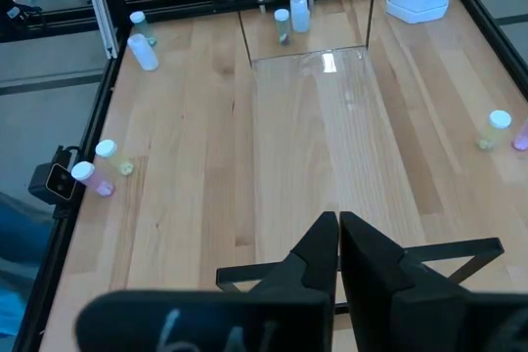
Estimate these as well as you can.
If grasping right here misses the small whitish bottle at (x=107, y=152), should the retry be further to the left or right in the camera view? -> Left.
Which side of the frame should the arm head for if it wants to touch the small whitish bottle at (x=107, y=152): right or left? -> Left.
